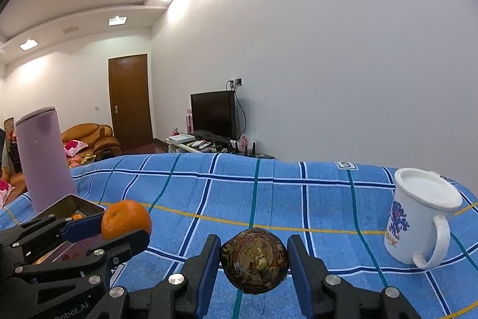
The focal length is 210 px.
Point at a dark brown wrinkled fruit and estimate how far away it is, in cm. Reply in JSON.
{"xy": [254, 260], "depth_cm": 10.4}
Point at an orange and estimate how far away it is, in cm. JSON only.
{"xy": [125, 217], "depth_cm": 13.6}
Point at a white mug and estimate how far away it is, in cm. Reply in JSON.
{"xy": [425, 200], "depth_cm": 15.2}
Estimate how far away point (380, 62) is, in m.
0.801
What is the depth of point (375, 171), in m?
0.306
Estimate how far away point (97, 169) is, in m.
0.386
